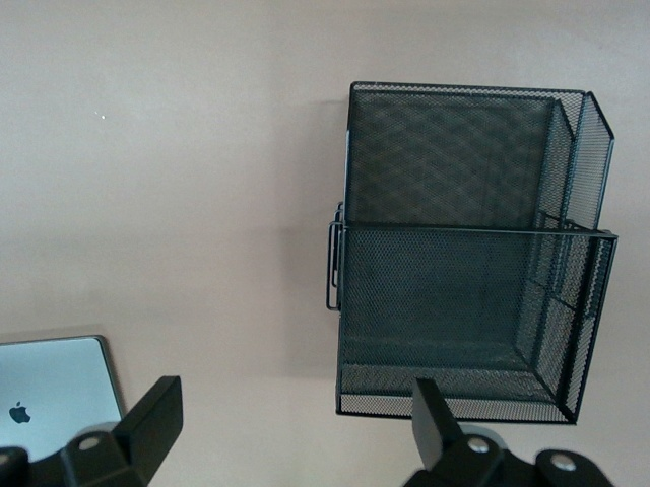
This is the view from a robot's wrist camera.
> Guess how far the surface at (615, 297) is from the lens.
51.6 cm, roughly.
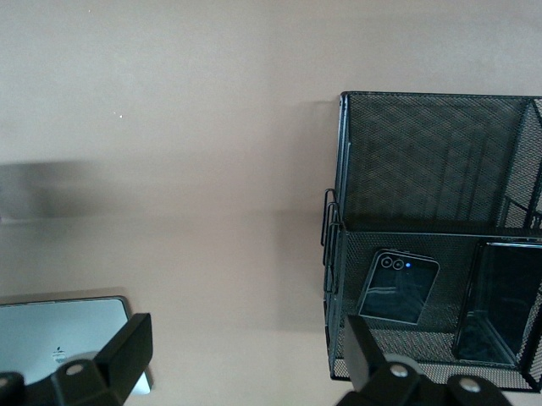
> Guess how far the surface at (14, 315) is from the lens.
57.8 cm, roughly.
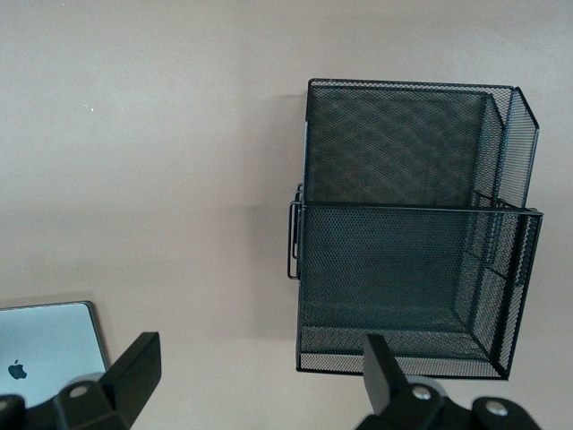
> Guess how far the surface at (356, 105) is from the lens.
47.3 cm, roughly.
